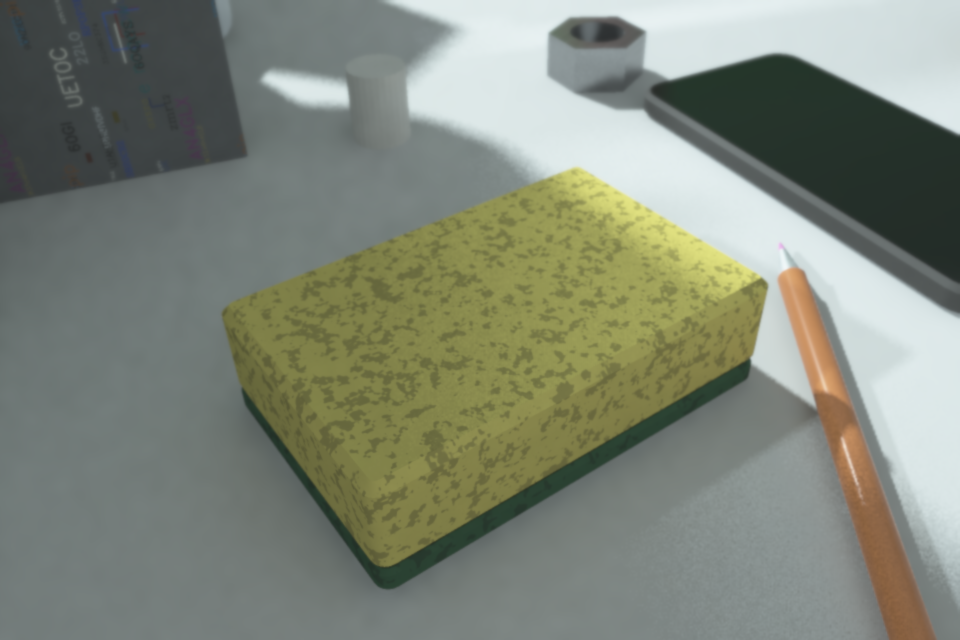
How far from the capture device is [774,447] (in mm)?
193

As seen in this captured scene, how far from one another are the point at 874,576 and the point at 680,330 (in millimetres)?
57

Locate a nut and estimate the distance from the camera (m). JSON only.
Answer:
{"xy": [595, 58], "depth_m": 0.324}

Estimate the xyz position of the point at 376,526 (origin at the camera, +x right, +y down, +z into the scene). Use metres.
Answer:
(-0.018, 0.036, 0.154)

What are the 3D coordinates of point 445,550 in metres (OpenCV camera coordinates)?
(-0.007, 0.044, 0.170)

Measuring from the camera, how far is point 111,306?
23.8cm

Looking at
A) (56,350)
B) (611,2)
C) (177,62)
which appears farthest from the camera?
(611,2)

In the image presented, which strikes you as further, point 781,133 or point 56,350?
point 781,133

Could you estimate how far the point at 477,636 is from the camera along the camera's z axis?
6.27 inches

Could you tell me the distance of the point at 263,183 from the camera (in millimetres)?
286

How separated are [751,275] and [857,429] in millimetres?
39

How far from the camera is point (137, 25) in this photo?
0.263m

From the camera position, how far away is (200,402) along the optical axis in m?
0.208

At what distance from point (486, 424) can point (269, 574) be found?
0.052 metres

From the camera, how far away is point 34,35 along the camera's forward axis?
0.255m

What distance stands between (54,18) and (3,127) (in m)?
0.038

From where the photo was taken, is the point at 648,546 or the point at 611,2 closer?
the point at 648,546

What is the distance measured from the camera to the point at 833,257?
0.247 metres
